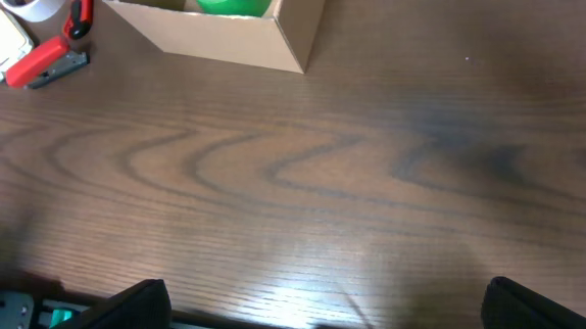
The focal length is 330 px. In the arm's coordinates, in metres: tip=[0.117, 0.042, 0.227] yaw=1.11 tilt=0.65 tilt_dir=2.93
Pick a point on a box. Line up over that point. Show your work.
Box: pixel (266, 41)
Spot straight below the gripper: (370, 265)
Gap right in the picture ≈ -0.087 m
Gap up in the picture ≈ 0.205 m
Picture right, in the arm's axes = (cos(yaw), sin(yaw)) = (cos(1.11), sin(1.11)) = (0.445, 0.896)
Picture up, in the arm's axes = (-sin(yaw), cos(yaw)) = (-0.896, 0.445)
Move = gap right × picture right + gap up × picture up = -0.087 × (0.445, 0.896) + 0.205 × (-0.896, 0.445) = (-0.222, 0.013) m
New position = tip + move = (0.117, 0.042) + (-0.222, 0.013) = (-0.105, 0.055) m
Length of the move = √((-0.222)² + 0.013²) = 0.222 m
Lined up to begin with (within 0.02 m)? 0.222 ≥ 0.02, so no
